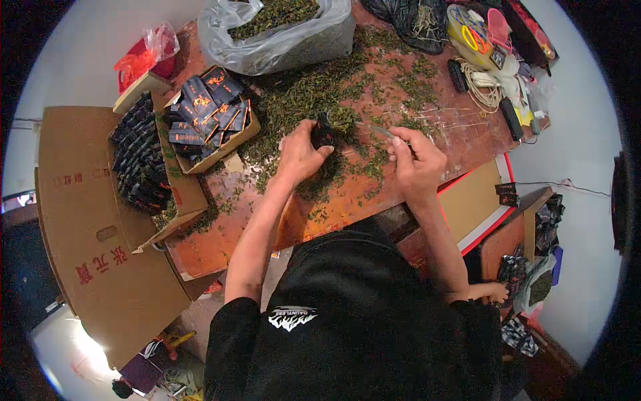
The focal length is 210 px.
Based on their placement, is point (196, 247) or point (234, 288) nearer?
point (234, 288)

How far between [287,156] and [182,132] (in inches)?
11.06

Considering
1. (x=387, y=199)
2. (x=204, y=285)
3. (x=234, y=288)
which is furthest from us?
(x=204, y=285)

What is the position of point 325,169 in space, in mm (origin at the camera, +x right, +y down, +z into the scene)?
(26, -78, 482)

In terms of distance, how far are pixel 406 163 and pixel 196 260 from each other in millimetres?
608

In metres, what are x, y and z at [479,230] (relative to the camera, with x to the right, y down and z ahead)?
(0.738, 0.128, 0.692)

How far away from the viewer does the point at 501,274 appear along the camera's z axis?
574mm

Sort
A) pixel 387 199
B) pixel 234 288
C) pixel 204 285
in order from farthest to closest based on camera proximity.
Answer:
pixel 204 285 → pixel 387 199 → pixel 234 288

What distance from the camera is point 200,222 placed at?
0.51 metres

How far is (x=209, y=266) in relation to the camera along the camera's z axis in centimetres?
54.3

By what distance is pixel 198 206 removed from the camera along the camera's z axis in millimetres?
496

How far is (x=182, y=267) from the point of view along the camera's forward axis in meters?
0.54

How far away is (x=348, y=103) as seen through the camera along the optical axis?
46.0 centimetres

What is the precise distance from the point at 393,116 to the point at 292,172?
314mm

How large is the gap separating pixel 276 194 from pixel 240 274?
15.7cm

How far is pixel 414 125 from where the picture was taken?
463 mm

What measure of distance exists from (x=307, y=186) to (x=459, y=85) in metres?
0.56

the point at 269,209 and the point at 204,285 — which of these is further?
the point at 204,285

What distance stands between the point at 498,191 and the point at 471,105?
1.797ft

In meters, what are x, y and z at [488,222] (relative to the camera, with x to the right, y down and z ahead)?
(0.813, 0.093, 0.693)

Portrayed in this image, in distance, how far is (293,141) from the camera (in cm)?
36.3

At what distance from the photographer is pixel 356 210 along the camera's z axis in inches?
19.69

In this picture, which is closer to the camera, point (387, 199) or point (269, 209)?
point (269, 209)
